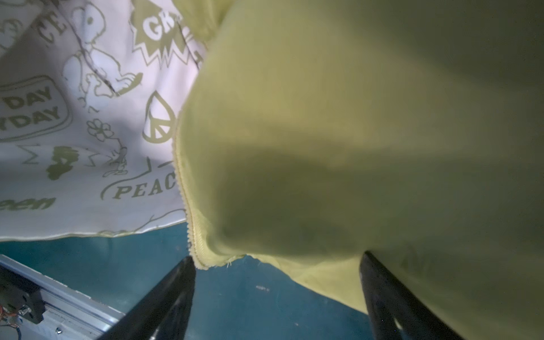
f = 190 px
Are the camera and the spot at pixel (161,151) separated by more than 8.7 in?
Nope.
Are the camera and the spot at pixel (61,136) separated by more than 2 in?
Yep.
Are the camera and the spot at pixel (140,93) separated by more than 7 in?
Nope.
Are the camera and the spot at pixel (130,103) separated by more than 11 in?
Nope.
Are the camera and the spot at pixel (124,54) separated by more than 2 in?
Yep.
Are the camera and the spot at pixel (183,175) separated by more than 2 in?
Yep.
